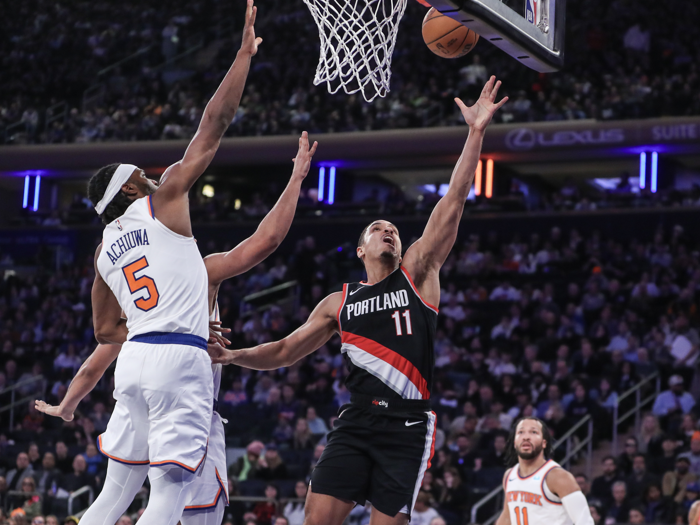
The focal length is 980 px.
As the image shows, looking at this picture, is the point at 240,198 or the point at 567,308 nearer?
the point at 567,308

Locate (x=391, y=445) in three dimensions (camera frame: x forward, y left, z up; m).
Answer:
(5.38, -0.23, -1.00)

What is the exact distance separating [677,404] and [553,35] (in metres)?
9.39

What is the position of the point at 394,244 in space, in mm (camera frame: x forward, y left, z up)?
(5732, -263, 103)

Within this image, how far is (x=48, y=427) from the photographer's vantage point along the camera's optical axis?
17.6 meters

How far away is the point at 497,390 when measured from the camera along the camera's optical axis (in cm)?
1535

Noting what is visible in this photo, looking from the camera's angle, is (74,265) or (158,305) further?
(74,265)

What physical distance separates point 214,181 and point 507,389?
13903 mm

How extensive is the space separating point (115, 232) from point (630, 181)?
67.6ft

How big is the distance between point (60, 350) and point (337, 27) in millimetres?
15118

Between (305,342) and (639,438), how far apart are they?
9579 millimetres

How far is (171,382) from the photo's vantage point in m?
4.51

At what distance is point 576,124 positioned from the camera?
69.0 feet

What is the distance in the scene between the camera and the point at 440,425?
14.6 m

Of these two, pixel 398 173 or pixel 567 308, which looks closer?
pixel 567 308

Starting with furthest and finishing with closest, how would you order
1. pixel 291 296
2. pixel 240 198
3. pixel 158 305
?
pixel 240 198
pixel 291 296
pixel 158 305

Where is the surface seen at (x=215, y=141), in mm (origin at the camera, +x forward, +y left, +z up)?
(4731, 649, 583)

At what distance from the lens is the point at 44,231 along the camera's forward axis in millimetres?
25877

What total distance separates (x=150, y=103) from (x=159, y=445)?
21.9 meters

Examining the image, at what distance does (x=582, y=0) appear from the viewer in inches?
964

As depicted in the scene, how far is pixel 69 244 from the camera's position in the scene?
25462 millimetres

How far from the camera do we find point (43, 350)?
20545 mm

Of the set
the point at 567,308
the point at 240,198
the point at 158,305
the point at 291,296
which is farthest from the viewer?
the point at 240,198
